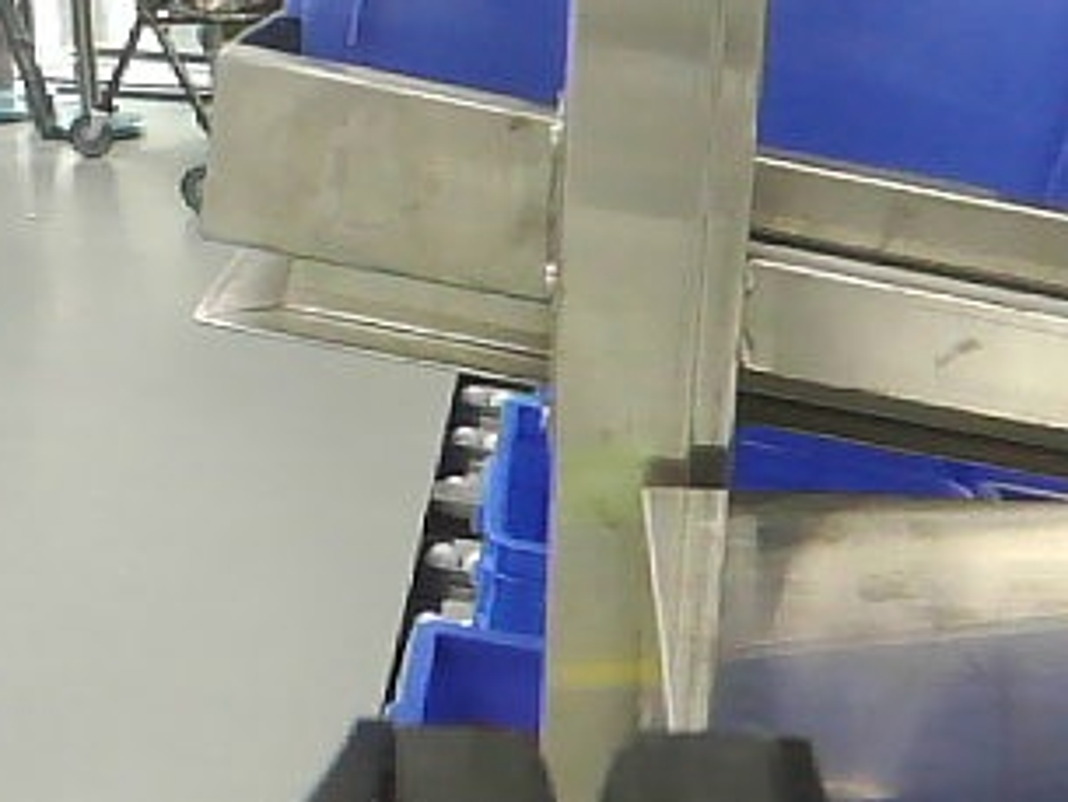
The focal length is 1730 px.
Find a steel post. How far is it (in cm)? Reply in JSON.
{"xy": [670, 166], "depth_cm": 55.0}
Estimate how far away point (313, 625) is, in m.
2.05
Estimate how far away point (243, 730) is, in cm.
180.9
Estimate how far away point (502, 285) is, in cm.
60.7
